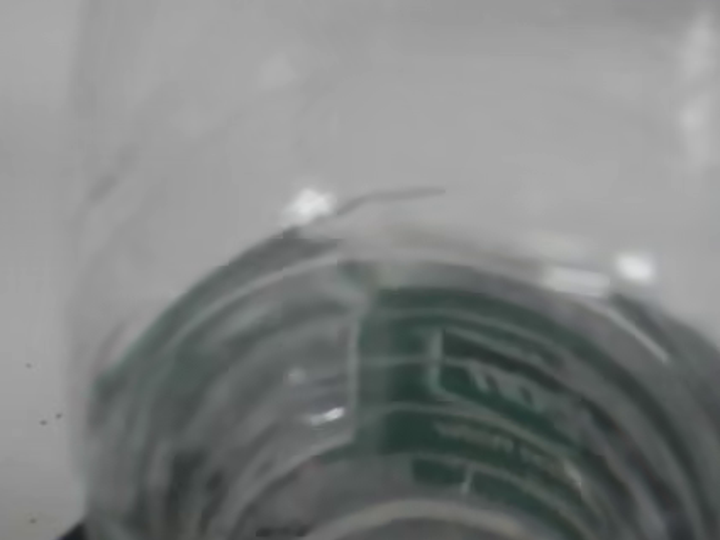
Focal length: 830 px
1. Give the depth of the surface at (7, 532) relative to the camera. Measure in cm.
Approximately 16.2 centimeters
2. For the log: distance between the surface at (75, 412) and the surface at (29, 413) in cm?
Approximately 1.0 centimeters
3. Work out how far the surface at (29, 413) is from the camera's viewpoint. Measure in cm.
Approximately 18.9 centimeters
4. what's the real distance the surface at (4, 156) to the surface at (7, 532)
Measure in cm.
Approximately 17.1 centimeters
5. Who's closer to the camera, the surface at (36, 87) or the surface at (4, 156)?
The surface at (4, 156)
